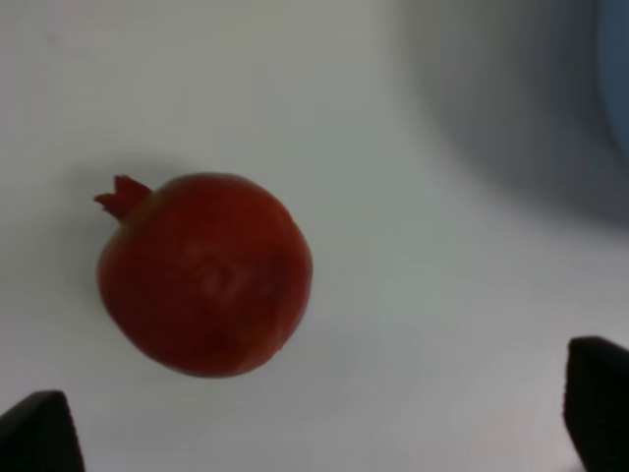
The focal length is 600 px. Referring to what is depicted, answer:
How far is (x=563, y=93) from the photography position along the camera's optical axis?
0.246 metres

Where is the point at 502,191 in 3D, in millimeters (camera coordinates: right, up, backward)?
(75, 16, -240)

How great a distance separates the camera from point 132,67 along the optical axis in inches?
9.28

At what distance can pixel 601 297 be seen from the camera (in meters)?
0.237

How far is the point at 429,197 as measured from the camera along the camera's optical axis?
0.238m

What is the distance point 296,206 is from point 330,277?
0.031 meters

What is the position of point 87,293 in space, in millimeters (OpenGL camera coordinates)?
(-86, -23, -229)

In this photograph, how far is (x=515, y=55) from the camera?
9.69 inches

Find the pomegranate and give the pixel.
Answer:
(204, 274)

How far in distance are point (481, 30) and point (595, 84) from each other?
0.052 meters

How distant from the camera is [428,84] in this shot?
0.242 m

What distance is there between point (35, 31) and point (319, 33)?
112 millimetres

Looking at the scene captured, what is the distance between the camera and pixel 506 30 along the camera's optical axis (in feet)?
0.813

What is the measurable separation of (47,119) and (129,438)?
124mm

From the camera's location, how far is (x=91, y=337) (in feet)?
0.742
